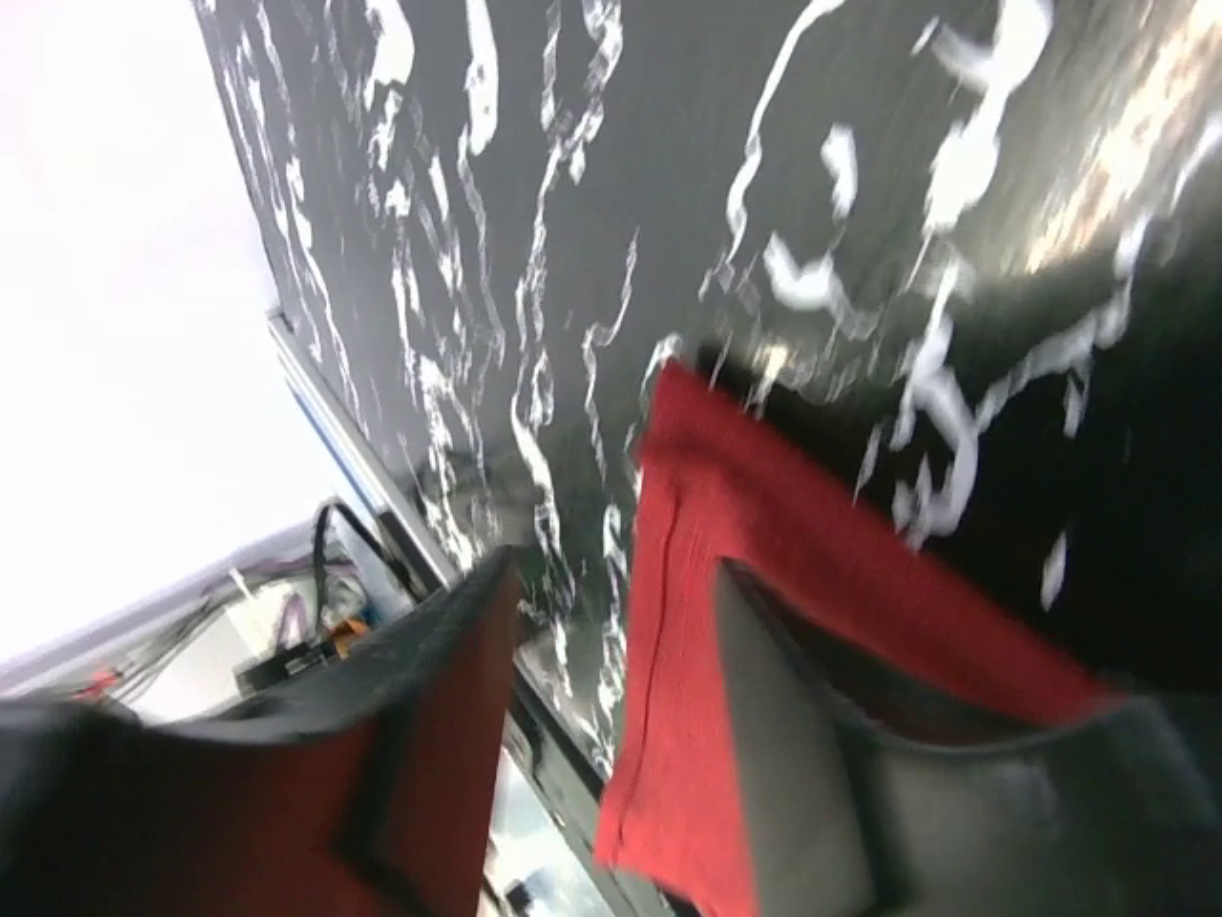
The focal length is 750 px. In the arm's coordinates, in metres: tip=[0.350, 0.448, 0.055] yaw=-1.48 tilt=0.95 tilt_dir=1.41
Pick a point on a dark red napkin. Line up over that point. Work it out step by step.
Dark red napkin: pixel (732, 491)
Spot straight below the gripper: (705, 512)
Gap right in the image: about 0.006 m
Gap up in the image: about 0.009 m
Image right, in the arm's axes = (cos(yaw), sin(yaw)) = (cos(-1.48), sin(-1.48)) = (0.091, -0.996)
Image up, in the arm's axes = (-sin(yaw), cos(yaw)) = (0.996, 0.091)
Move = gap right * image right + gap up * image up = 0.006 * (0.091, -0.996) + 0.009 * (0.996, 0.091) = (0.010, -0.005) m
Target = tip + move = (0.350, 0.448) + (0.010, -0.005) = (0.360, 0.443) m
Distance to move = sqrt(0.010^2 + (-0.005)^2) = 0.011 m
Already lined up (within 0.02 m)? 0.011 < 0.02, so yes
